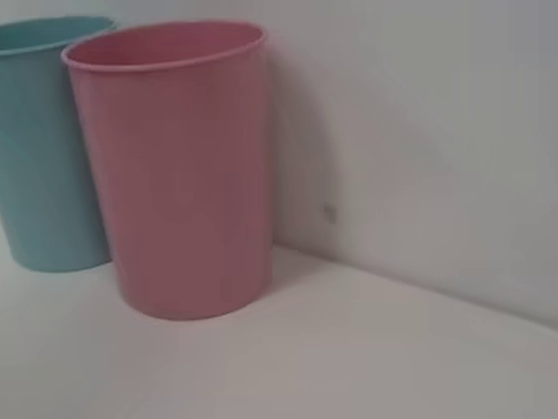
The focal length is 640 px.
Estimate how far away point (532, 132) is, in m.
0.459
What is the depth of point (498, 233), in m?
0.511
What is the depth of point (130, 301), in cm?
58.6
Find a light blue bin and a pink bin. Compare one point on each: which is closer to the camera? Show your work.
Light blue bin: pixel (18, 101), depth ≈ 55.6 cm
Pink bin: pixel (179, 143), depth ≈ 47.7 cm
Comparison: 47.7 < 55.6
Answer: pink bin
